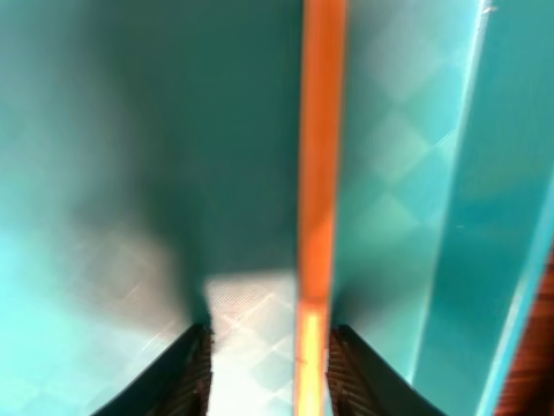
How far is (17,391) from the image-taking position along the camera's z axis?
0.10m

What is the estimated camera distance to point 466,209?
0.08 m

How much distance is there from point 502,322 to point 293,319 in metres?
0.05

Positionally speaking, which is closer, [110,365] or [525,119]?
[525,119]

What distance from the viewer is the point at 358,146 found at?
0.08 meters

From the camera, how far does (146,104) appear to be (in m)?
0.07

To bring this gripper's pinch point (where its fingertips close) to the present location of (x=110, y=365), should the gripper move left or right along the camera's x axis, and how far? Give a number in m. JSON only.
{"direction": "left", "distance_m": 0.041}

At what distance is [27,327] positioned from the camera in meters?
0.09

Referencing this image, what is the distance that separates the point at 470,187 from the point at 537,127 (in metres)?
0.02

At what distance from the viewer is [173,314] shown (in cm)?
9.1

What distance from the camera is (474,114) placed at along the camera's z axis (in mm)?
76

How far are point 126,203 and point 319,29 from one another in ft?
0.17

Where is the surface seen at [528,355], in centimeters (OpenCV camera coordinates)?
(7.3, 4.3, 11.0)

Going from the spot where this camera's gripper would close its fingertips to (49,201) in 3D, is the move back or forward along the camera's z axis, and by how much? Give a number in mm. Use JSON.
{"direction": "back", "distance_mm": 18}

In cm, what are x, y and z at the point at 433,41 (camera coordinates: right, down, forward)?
(2.9, -3.1, 7.1)

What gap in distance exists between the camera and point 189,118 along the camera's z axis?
0.07m

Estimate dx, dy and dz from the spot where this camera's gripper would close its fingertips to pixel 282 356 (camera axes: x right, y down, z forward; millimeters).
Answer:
(4, 5, 4)

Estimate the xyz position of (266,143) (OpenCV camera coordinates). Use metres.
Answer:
(-0.002, -0.013, 0.076)

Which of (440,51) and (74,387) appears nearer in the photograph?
(440,51)

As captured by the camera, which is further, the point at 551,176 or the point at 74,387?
the point at 74,387

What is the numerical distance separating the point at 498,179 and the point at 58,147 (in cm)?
8.7

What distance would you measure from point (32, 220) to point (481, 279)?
0.320 ft

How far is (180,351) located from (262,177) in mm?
40

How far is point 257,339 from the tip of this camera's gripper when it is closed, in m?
0.003

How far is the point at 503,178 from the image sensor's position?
0.243 feet
